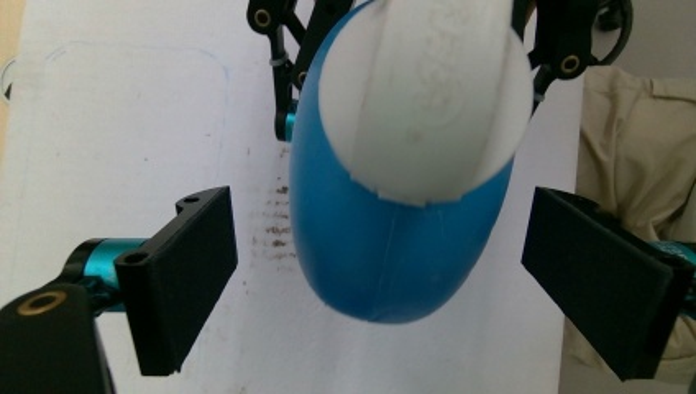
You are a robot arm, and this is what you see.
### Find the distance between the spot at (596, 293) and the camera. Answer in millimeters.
79 millimeters

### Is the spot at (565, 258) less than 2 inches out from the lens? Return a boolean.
false

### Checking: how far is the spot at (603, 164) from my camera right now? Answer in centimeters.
40.3 centimeters

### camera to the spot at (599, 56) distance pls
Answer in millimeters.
900 millimeters

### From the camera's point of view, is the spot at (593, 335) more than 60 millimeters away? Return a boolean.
true

